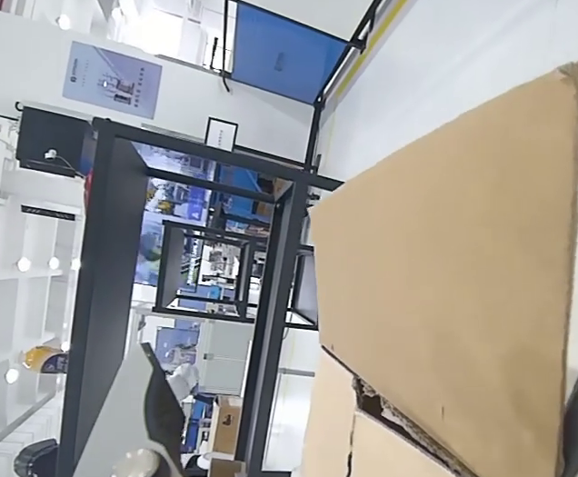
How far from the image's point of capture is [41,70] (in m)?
3.714

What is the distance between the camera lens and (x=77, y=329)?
819 mm

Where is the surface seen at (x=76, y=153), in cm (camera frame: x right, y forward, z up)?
(-161.2, 391.1, 61.2)

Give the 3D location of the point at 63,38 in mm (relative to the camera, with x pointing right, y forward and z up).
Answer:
(-1587, 3685, 1392)

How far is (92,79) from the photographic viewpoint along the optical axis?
3.676m

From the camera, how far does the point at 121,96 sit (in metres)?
3.663

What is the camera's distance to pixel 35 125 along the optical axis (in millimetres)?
3905

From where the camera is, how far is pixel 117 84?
3.661m

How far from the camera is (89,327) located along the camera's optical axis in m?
0.833

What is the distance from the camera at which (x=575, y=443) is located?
2.76 inches

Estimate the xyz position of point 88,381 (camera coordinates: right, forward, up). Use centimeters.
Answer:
(-34.9, 83.6, -25.8)

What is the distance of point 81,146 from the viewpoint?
12.809 feet
